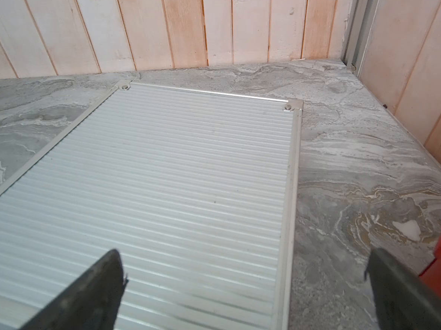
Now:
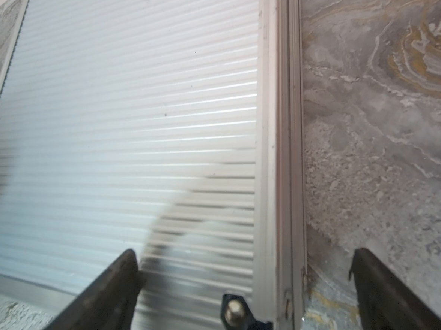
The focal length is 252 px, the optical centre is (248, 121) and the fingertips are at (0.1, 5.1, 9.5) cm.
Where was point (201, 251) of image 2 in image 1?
[216, 301]
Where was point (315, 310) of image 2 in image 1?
out of view
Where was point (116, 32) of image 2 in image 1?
[184, 138]
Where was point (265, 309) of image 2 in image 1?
out of view
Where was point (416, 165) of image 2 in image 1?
[365, 310]
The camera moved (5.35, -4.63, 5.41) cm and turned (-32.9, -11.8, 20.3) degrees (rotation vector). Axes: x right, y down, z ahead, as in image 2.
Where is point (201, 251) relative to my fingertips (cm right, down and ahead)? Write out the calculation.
Match in image 1: (216, 301)
Lens distortion: small
Corrected for the turn = (216, 301) rotated by (32.9, 11.8, -20.3) degrees = (300, 127)
Shift in y = 127 - 251 = -124 px
Pixels from centre = 127 - 121 = 6 px
Depth = (focal length · move down - pixels from centre · move ahead) / shift = (252 · (-4.63) - 6 · 5.41) / (-124) = (-1166.76 - 32.46) / (-124) = -1199.22 / (-124) = 9.7 cm
Right of the camera ≈ -1.8 cm
Down from the camera ≈ 4.7 cm
From the fingertips = (right, down, depth) - fingertips = (-1.8, 4.7, 9.7) - (0.1, 5.1, 9.5) = (-1.9, -0.4, 0.2) cm
Would the fingertips close on that exact spot? yes
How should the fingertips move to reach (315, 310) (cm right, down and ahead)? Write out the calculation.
Match in image 1: out of view, so can't triangulate
Estimated depth ≈ 12.9 cm
Right of the camera ≈ 3.5 cm
Down from the camera ≈ 9.1 cm
From the fingertips = (right, down, depth) - fingertips = (3.5, 9.1, 12.9) - (0.1, 5.1, 9.5) = (3.4, 4.0, 3.4) cm
Would the fingertips close on that exact spot? no
